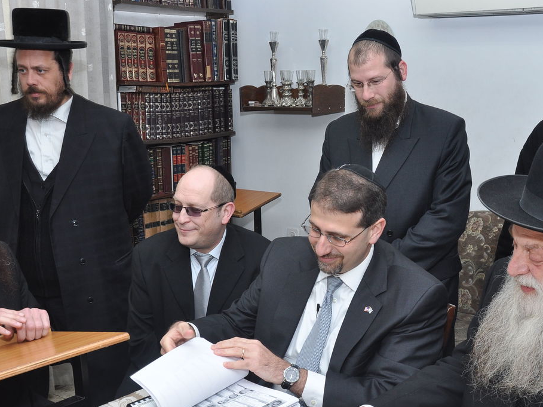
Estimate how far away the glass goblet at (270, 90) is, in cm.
363.0
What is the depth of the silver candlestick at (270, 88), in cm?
363.0
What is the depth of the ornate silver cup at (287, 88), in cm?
408.0
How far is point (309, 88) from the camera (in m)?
3.318
